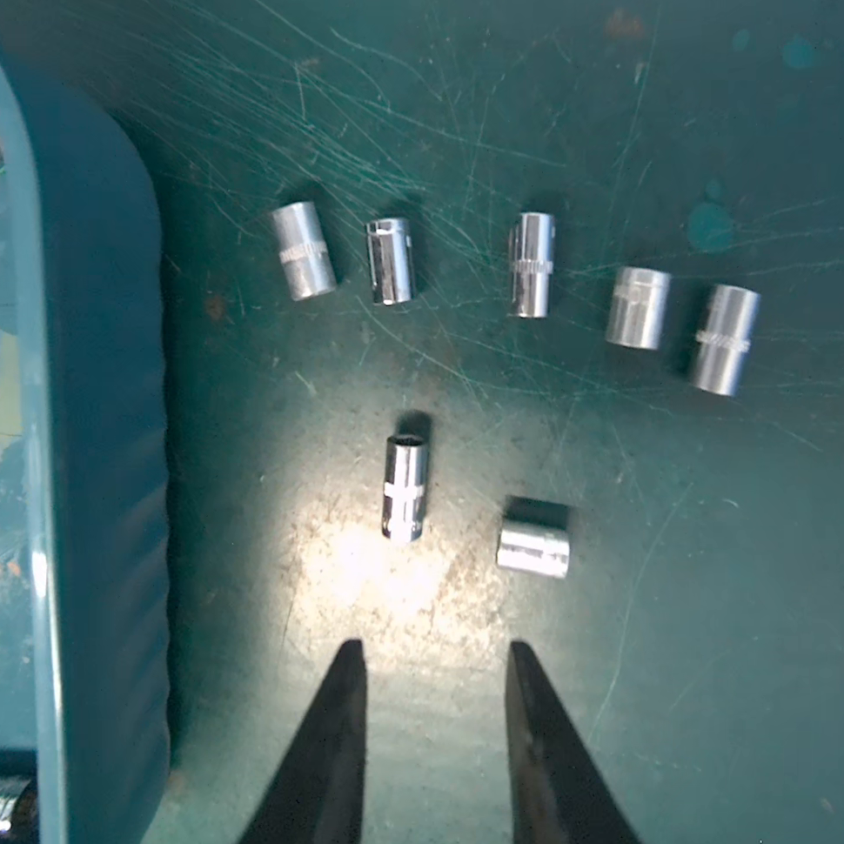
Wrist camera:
1. Estimate the camera's range to the shiny chrome cylindrical socket at (303, 251). Measure in metres. Digits only.
0.156
2. How far laterally do the gripper fingers have to travel to be aligned with the shiny chrome cylindrical socket at (303, 251)? Measure in metres. Digits only. Count right as positive.
-0.032
3. What vertical jog, in the gripper's frame, puts the fingertips in line with the shiny chrome cylindrical socket at (303, 251)? Measure in metres. Digits only. Count up as positive.
0.043
